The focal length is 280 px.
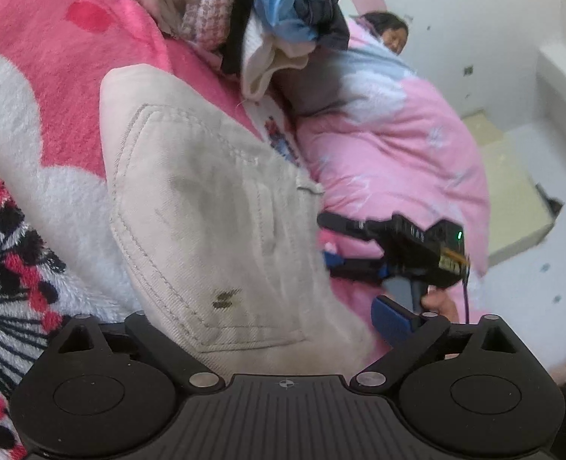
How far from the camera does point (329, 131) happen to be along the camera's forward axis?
502 mm

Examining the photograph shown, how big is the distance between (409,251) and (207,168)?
0.196m

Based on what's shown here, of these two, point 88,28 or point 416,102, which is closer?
point 88,28

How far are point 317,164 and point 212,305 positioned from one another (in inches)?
17.32

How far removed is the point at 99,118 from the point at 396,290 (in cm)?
29.7

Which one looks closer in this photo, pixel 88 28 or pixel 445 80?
pixel 88 28

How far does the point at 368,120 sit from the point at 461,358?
18.53 inches

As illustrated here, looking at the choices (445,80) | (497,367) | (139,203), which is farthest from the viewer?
(445,80)

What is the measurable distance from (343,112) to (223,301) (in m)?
0.455

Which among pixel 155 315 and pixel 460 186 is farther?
pixel 460 186

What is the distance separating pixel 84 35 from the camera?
0.409 feet

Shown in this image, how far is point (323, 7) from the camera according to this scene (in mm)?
271

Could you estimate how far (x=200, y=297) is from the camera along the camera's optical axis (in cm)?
9.9

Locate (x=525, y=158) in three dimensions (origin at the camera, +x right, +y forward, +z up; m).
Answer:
(2.023, 1.653, 0.603)

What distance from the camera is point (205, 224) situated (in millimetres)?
119

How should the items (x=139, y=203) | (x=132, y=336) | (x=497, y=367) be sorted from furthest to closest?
(x=139, y=203), (x=132, y=336), (x=497, y=367)

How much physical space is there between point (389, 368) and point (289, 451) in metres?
0.035

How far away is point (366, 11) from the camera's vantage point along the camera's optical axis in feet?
3.339

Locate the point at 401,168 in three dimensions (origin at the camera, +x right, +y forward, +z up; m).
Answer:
(0.207, 0.458, 0.108)

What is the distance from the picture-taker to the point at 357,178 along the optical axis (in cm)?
44.0

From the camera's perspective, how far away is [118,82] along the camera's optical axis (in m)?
0.121

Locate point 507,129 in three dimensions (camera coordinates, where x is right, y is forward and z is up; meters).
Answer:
(1.990, 1.807, 0.904)

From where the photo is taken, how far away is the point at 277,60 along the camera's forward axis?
347mm
